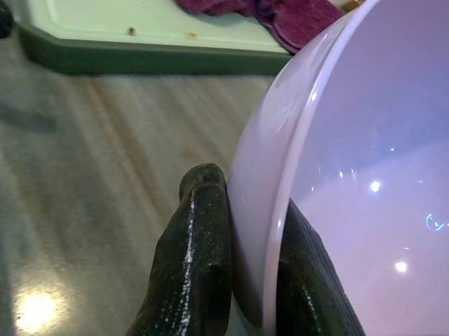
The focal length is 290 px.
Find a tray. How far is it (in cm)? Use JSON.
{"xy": [141, 41], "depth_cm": 22.5}
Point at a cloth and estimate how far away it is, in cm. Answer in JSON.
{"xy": [281, 13], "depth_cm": 30.0}
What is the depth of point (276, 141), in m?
0.065
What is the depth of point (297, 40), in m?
0.295
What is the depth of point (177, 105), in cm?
22.9
